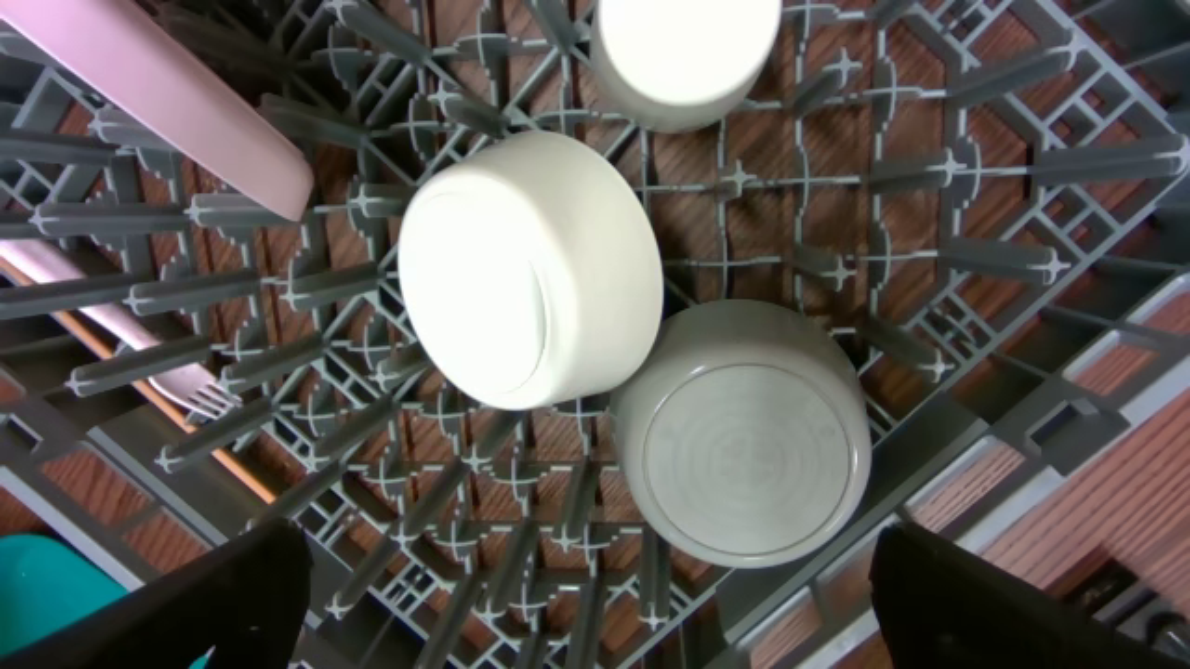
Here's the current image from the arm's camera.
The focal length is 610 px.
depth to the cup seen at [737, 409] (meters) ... 0.239
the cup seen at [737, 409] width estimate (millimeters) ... 100
